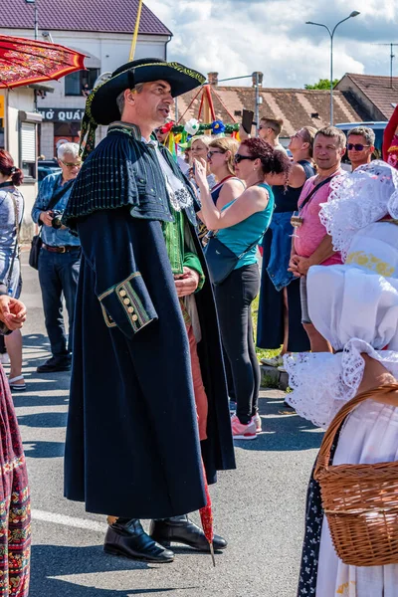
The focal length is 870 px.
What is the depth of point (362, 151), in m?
6.867
